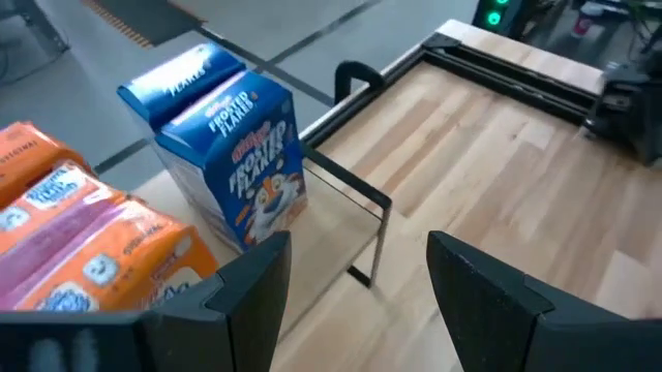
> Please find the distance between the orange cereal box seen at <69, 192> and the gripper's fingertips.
~14.1 centimeters
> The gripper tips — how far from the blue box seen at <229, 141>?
~10.3 centimeters
